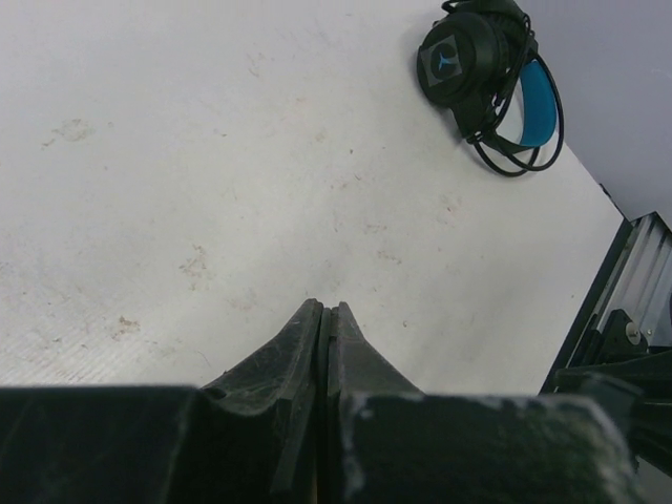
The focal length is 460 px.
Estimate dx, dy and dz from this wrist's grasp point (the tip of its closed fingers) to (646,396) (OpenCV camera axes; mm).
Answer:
(164, 56, 80)

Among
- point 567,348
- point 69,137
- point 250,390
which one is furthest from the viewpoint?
point 567,348

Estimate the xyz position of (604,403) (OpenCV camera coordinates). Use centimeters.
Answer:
(14.3, 8.1, 23.8)

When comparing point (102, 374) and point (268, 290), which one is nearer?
point (102, 374)

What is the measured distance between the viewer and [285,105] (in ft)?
1.49

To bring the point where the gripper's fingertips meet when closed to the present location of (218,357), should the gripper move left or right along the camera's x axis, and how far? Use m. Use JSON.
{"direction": "left", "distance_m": 0.090}

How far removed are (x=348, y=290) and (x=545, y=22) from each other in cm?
49.1

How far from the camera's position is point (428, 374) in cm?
44.5

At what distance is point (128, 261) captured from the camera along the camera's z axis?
13.84 inches

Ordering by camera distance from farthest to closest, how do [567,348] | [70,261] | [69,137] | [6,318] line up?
[567,348], [69,137], [70,261], [6,318]

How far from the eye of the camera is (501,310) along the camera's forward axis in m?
0.51

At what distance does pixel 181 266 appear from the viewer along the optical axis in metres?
0.37

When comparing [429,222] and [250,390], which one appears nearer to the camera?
[250,390]

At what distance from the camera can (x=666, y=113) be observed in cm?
60.0

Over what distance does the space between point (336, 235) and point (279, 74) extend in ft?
0.57

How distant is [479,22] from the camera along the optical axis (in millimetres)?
472

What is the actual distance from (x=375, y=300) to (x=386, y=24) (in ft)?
1.12

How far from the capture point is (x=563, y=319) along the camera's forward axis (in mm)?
552

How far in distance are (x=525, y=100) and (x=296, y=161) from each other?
0.36 m

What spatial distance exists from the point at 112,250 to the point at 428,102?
389 millimetres

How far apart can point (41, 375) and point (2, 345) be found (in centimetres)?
3.1

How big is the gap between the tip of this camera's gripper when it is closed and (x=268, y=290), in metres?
0.25

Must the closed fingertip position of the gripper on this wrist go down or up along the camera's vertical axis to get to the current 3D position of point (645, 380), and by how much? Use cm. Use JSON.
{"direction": "down", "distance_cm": 4.7}

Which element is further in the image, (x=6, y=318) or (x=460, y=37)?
(x=460, y=37)

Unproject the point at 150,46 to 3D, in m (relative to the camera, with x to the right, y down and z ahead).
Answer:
(-0.165, -0.183, 0.408)

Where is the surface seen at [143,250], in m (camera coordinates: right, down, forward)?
(-0.152, -0.001, 0.359)

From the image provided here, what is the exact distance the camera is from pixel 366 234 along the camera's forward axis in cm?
45.6
